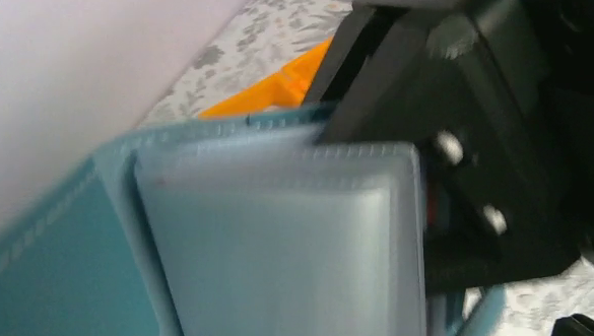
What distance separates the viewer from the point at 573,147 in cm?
7.9

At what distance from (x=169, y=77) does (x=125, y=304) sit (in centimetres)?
64.4

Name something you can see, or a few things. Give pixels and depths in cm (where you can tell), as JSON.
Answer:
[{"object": "inner pockets", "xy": [281, 282]}, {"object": "orange bin", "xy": [276, 89], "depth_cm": 56.3}, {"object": "card holder", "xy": [17, 313]}]

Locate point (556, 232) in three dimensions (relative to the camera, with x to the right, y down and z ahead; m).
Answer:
(0.055, 0.014, 0.088)

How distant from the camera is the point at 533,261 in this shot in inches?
3.64

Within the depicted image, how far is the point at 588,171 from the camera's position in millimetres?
80

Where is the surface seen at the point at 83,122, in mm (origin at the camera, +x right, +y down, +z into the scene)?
(-267, -57, 581)

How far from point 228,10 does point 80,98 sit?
0.307m

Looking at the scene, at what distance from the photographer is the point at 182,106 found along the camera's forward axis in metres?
0.670

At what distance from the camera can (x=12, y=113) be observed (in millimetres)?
498

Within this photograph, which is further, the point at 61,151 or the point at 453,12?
the point at 61,151

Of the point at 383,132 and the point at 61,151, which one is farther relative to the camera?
the point at 61,151

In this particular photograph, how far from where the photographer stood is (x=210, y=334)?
92 millimetres

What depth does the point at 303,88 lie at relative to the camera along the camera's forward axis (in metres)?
0.538

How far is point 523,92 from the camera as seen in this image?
7.5 cm

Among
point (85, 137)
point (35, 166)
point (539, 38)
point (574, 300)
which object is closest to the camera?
point (539, 38)
